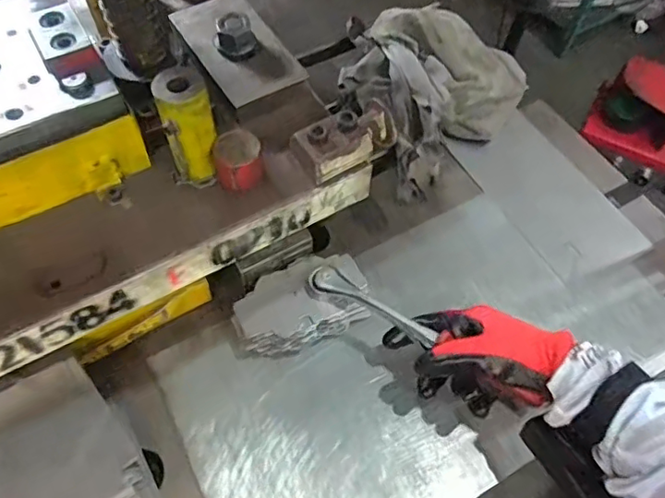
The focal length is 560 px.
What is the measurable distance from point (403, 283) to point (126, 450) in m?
0.31

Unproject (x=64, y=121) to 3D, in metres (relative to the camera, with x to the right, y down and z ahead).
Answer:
(-0.207, -0.099, 0.433)

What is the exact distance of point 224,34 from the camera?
0.53m

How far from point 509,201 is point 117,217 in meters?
0.43

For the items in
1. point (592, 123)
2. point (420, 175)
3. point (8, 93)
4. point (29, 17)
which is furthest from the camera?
point (592, 123)

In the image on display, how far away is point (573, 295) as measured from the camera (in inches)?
23.65

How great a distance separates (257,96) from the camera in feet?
1.74

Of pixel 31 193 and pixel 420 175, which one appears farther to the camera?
pixel 420 175

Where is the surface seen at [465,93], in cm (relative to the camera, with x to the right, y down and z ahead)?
(16.7, -19.6, 70.9)

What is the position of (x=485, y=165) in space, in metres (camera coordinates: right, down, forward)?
(0.185, -0.101, 0.680)

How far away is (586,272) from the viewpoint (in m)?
0.62

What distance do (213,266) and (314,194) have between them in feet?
0.36

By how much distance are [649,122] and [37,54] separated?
100.3cm

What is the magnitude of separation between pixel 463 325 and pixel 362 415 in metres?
0.14

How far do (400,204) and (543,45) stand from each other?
86.58 inches

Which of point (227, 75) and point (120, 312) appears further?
point (227, 75)

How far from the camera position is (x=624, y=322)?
586mm

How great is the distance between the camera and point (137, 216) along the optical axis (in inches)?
18.84

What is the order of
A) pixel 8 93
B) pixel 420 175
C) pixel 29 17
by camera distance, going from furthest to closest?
pixel 420 175 > pixel 29 17 > pixel 8 93

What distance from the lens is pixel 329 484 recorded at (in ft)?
1.63

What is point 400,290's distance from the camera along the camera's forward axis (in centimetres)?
59.8

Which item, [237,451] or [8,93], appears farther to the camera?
[237,451]

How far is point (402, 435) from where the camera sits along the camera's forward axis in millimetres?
518
